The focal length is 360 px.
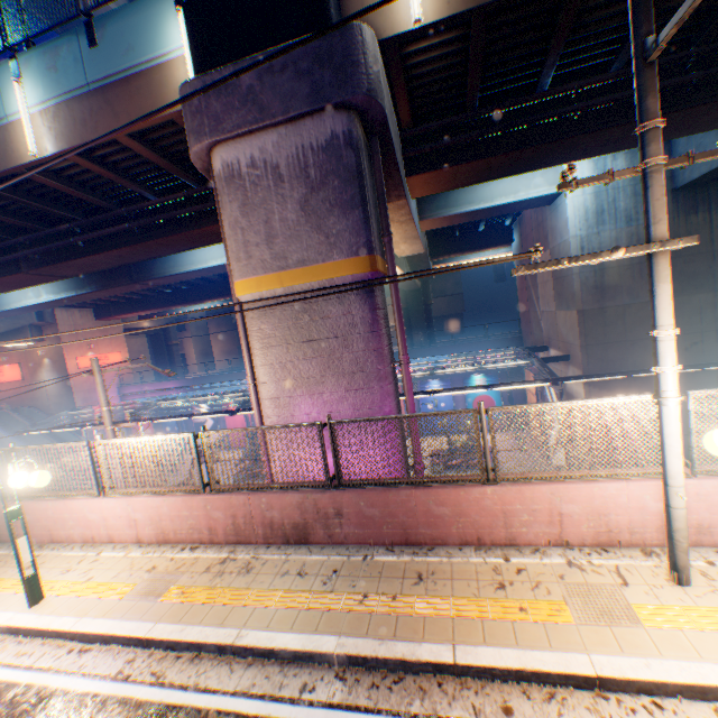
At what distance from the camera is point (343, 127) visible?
6926mm

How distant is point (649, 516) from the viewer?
5.07 metres

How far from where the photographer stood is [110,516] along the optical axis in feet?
24.3

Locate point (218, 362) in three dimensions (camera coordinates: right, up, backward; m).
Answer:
(-22.18, -0.62, -56.56)

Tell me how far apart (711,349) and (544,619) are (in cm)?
1550

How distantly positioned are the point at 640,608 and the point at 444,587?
7.40 feet

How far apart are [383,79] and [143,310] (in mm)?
32834

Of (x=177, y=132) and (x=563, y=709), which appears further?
(x=177, y=132)

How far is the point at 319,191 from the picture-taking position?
715cm

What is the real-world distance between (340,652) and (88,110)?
41.4 feet

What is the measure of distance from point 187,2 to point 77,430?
35.7 metres

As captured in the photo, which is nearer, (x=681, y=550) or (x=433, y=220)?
(x=681, y=550)

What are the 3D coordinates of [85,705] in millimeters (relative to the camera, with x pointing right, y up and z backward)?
(-3258, -4127, -4281)

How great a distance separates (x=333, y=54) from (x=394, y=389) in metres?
6.61

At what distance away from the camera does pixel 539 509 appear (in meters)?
5.41

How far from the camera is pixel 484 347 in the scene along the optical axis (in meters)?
27.3

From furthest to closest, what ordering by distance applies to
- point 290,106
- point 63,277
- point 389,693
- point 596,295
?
point 63,277 → point 596,295 → point 290,106 → point 389,693

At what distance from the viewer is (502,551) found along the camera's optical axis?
18.0 feet

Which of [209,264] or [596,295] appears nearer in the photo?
[596,295]

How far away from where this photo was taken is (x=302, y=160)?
715 centimetres

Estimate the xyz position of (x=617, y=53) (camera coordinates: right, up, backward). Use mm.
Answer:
(6280, 7425, -8719)

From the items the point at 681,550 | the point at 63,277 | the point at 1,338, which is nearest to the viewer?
the point at 681,550

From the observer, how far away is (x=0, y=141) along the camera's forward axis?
973 centimetres
